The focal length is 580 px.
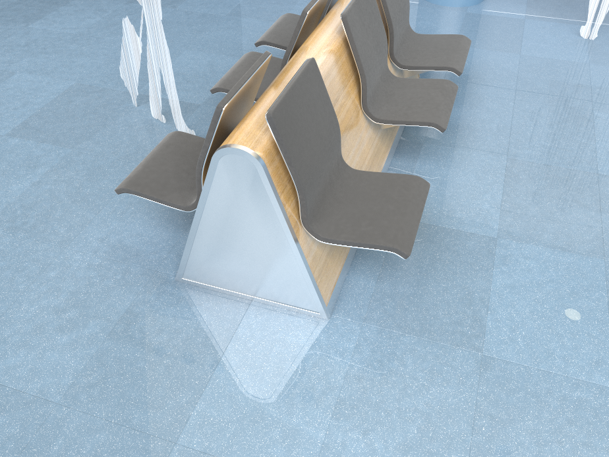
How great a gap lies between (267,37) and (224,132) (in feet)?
5.31

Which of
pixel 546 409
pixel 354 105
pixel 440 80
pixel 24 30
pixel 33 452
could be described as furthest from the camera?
pixel 24 30

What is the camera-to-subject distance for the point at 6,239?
2.87 meters

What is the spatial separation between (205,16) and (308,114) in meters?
3.21

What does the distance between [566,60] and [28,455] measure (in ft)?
14.1

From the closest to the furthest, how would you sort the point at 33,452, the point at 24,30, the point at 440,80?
1. the point at 33,452
2. the point at 440,80
3. the point at 24,30

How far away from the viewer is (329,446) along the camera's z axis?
2052 millimetres

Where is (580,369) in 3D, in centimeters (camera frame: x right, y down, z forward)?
(108, 55, 230)

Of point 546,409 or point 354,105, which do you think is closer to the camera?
point 546,409

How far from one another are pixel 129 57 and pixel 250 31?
1.48 meters

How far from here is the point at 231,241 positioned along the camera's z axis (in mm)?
2376

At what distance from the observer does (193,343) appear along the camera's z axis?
94.0 inches

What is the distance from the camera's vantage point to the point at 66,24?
4.91m

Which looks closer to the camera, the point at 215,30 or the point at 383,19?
the point at 383,19

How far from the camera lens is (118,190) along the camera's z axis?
2.52 meters

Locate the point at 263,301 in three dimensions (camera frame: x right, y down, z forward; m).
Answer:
(-0.18, 0.32, 2.54)

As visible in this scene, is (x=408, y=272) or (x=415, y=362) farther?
(x=408, y=272)

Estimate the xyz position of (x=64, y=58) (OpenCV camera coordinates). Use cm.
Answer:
(-182, -129, 441)

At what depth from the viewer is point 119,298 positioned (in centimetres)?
257

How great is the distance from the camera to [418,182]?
2.54 m

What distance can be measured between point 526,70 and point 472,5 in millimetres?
1283

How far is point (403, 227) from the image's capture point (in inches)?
91.2

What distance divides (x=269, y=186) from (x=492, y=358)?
113 cm
